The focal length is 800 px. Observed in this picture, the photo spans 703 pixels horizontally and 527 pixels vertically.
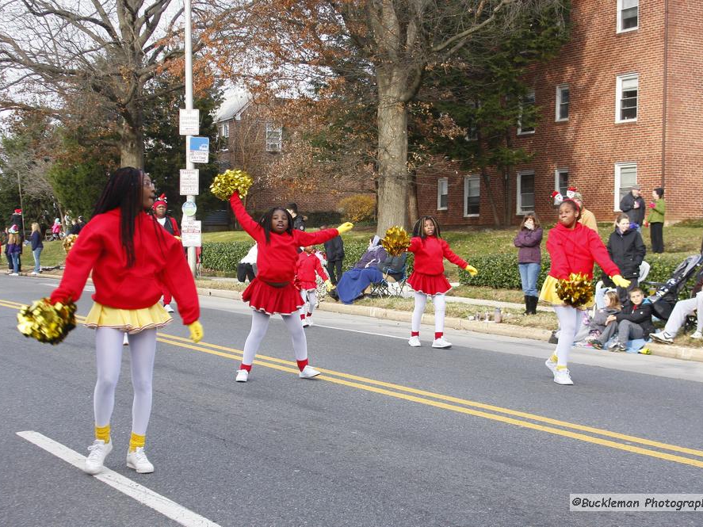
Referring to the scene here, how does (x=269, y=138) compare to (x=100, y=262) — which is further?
(x=269, y=138)

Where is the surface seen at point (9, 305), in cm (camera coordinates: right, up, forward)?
(-696, -86, 1622)

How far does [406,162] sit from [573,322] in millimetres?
14897

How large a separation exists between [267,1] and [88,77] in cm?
938

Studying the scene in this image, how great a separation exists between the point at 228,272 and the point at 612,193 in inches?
539

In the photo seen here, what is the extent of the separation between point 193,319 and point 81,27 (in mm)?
26324

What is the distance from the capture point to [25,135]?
123ft

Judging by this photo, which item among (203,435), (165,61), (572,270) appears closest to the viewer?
(203,435)

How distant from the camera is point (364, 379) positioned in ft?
28.9

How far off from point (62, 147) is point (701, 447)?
33312mm

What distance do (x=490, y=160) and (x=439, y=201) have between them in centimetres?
686

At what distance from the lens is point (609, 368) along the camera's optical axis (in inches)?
397

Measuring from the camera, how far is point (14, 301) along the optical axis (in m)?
17.1

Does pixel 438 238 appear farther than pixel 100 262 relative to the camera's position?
Yes

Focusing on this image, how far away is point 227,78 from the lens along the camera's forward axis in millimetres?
23182

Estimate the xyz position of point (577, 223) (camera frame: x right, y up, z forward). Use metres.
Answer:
(2.48, 0.44, 8.88)

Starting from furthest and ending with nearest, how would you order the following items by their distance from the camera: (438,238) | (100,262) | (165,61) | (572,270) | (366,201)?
(366,201), (165,61), (438,238), (572,270), (100,262)

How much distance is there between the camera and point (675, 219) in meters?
27.0

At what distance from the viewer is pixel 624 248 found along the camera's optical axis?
43.7 feet

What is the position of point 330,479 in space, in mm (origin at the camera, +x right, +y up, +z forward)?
(-134, -1400, 5209)

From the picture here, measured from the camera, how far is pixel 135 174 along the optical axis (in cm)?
522

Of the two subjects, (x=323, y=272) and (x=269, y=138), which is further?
(x=269, y=138)

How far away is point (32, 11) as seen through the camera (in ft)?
92.0
